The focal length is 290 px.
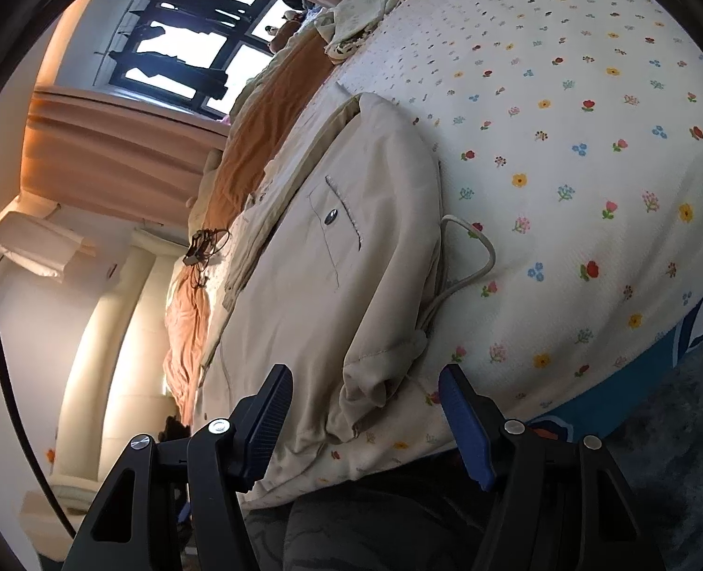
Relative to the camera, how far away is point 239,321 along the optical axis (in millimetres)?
328

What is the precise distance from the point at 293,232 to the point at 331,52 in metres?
0.612

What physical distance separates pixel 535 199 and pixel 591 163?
0.103ft

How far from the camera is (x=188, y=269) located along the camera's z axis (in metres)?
1.155

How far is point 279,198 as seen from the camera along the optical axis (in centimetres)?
39.7

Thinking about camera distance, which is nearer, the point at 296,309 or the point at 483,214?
the point at 483,214

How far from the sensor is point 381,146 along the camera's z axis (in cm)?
16.2

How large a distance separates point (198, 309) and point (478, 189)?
1144mm

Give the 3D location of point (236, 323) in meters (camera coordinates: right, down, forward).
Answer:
(-0.143, 0.046, 0.336)

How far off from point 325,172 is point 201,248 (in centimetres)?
85.4

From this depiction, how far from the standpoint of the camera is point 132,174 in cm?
145.0

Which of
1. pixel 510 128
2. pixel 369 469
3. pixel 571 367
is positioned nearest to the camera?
pixel 571 367

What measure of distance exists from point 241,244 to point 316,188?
288mm

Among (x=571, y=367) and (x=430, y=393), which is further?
(x=430, y=393)

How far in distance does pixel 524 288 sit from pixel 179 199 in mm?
2149

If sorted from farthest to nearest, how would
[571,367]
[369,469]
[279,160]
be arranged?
[279,160]
[369,469]
[571,367]

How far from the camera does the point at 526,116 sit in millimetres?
107

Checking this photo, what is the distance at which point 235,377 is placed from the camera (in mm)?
307

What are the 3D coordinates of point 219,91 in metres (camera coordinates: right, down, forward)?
(-1.000, -1.463, 1.634)

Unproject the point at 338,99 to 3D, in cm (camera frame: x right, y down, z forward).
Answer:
(-2.5, -31.7, 41.9)

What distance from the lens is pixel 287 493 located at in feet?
0.634

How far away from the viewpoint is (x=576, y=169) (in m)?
0.082

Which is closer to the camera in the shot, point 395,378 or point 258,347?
point 395,378
